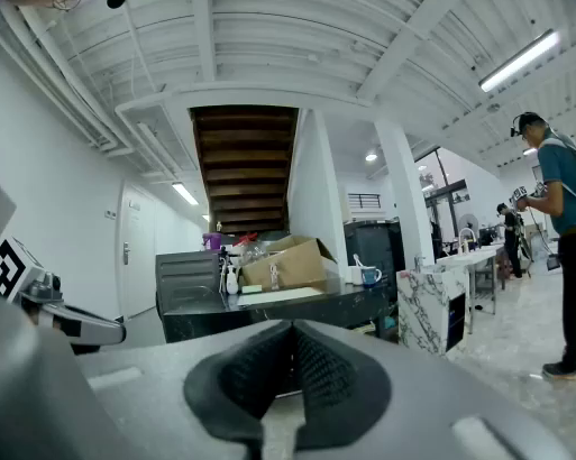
[request] Tell me how far into the scene the surface at <448, 297> sits, measured from the camera. Tell me briefly.
[reply] Looking through the camera, the surface at <448, 297> is about 0.85 m away.
[request] the camera and the surface at <296, 260> less than 0.5 m apart?
[reply] No.
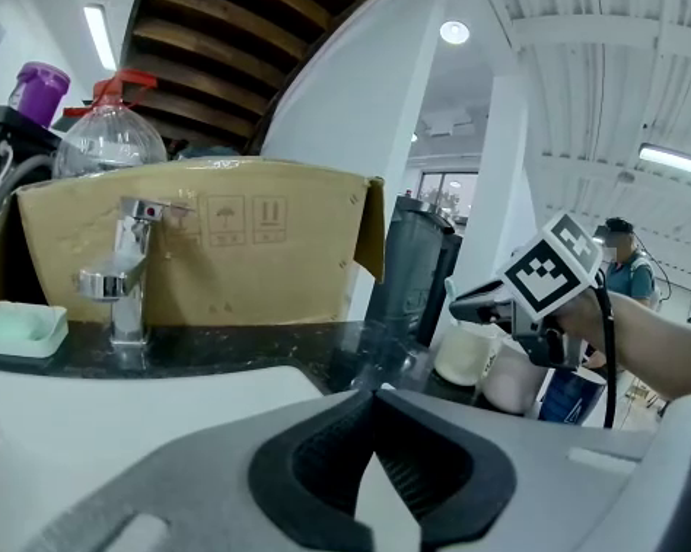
[request] Tell me how far into the scene the surface at <416, 245> sits, measured from the camera. Tell me briefly.
[reply] Looking through the camera, the surface at <416, 245> is about 1.04 m away.
[request] the camera and the surface at <319, 293> less than 0.84 m apart?
[reply] Yes.
